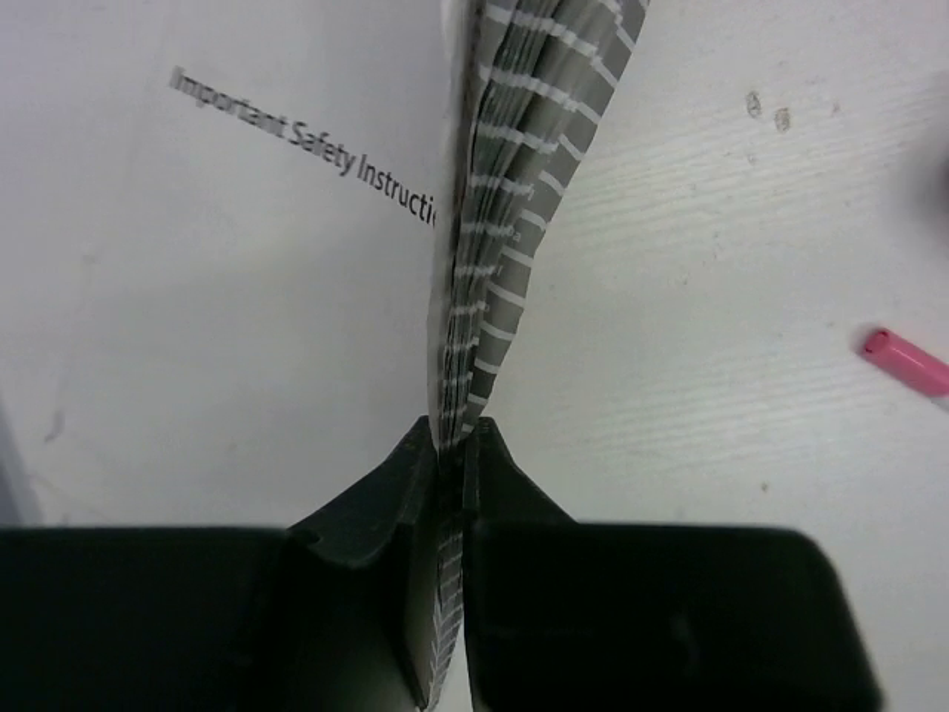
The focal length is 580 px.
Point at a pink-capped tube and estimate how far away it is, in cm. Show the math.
Location: (914, 367)
Opposite edges: (902, 382), (922, 349)
Size in pixels = √((922 − 902)² + (382 − 349)²) = 39 px
Real size ≈ 1.3 cm
Depth = focal length × real size ÷ size in pixels = 580 × 1.3 ÷ 39 = 19.3 cm
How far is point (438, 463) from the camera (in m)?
0.121
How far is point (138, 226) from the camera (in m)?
0.205
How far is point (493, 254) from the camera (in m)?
0.143
